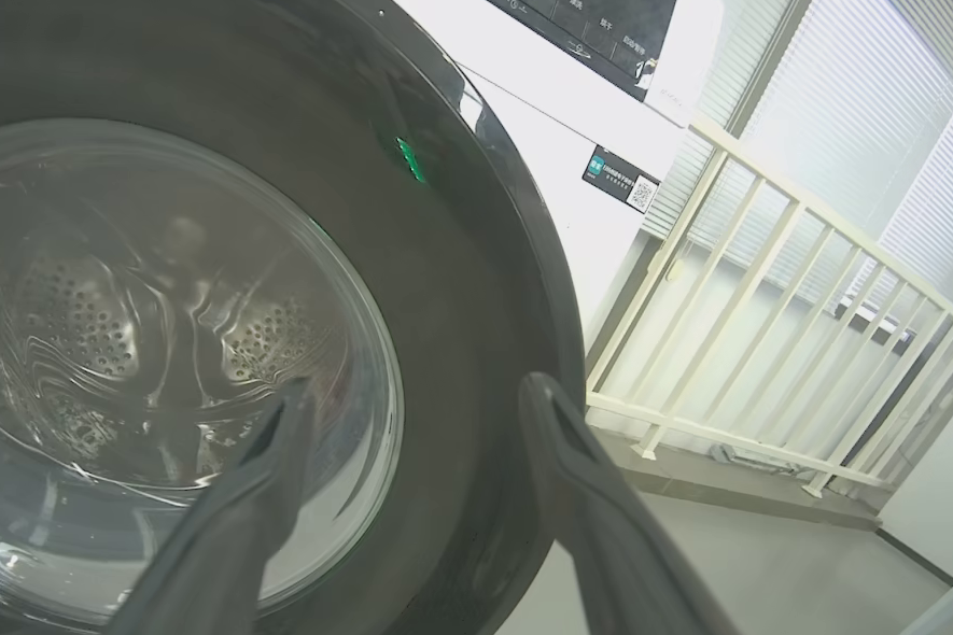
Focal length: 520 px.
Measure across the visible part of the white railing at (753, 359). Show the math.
Real size: about 82.3 cm
Opposite edges: (698, 442), (848, 220)
Size in pixels = sqrt((848 - 698)^2 + (442 - 220)^2) = 268 px
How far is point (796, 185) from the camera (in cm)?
131.1
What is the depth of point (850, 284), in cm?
155.9
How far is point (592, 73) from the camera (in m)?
0.34
